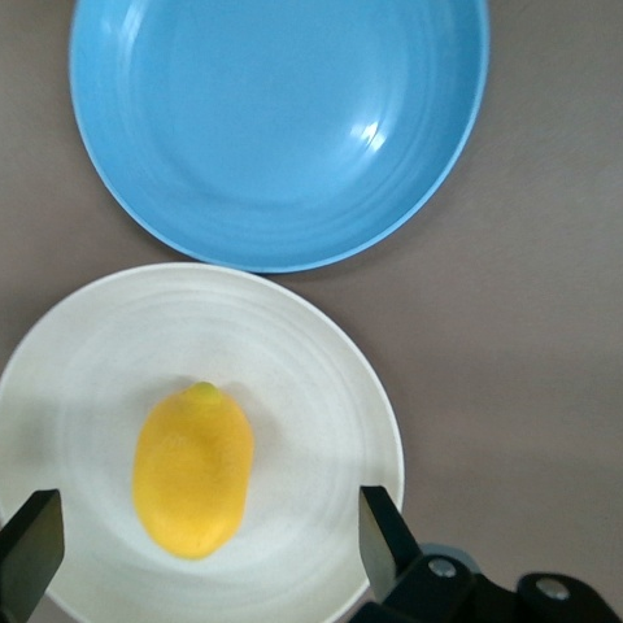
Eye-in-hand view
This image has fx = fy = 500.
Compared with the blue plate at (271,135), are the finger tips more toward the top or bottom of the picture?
bottom

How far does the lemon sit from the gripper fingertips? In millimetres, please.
80

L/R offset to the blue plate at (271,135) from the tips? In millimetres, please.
26 to the right

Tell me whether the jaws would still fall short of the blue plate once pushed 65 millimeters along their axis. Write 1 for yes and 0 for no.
1

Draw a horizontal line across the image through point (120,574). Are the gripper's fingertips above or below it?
above

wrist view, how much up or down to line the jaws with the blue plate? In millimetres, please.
140 up

